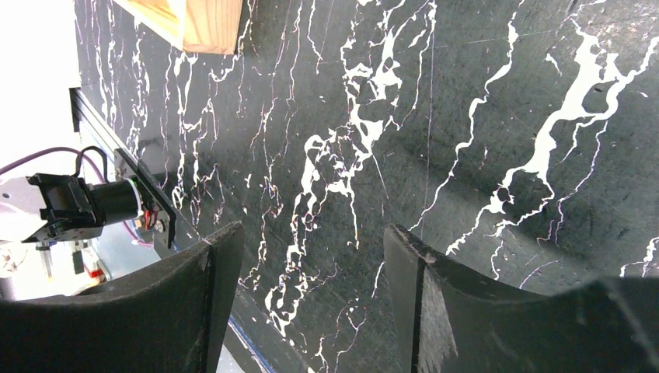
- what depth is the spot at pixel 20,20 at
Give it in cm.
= 53.0
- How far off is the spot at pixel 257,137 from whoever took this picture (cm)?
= 30.3
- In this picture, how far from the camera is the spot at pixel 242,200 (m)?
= 0.343
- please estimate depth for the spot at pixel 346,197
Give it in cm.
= 24.9
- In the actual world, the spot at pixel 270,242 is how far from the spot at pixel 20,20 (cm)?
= 57.4
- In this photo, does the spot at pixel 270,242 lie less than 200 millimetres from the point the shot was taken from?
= No.
